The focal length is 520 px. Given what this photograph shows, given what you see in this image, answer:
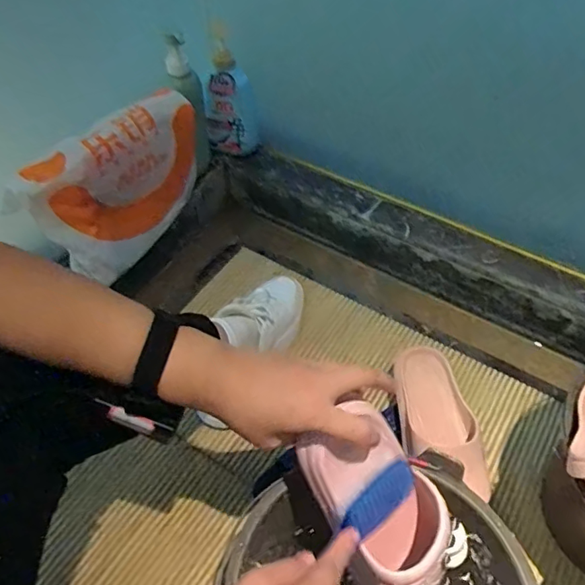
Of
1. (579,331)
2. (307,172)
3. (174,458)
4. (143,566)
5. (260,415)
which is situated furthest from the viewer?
(307,172)

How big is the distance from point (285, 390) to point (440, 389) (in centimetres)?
36.1

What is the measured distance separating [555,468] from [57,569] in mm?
645

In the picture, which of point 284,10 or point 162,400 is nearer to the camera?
point 162,400

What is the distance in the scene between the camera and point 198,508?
665 millimetres

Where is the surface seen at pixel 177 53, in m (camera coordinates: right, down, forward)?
(-0.168, -0.348, 0.775)

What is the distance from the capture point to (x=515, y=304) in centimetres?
79.8

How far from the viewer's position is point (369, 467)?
45.2 cm

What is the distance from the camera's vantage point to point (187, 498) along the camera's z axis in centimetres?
67.3

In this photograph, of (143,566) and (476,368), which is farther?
(476,368)

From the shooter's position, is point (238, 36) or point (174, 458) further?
point (238, 36)

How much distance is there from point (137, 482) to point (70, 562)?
0.389 ft

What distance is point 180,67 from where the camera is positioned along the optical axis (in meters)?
0.795

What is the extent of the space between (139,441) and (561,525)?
55.5cm

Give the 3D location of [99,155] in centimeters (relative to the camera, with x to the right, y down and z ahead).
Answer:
(-24.6, -17.3, 66.8)

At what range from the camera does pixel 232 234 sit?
37.84 inches

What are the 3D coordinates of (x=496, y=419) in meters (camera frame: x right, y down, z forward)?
(0.296, 0.184, 0.750)

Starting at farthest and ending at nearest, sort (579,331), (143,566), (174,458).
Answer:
(579,331)
(174,458)
(143,566)

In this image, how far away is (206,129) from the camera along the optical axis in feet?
2.935

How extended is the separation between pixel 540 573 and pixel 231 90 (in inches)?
32.01

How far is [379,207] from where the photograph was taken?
2.875ft

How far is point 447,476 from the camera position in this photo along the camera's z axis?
1.693ft

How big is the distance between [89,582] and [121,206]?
0.482 metres
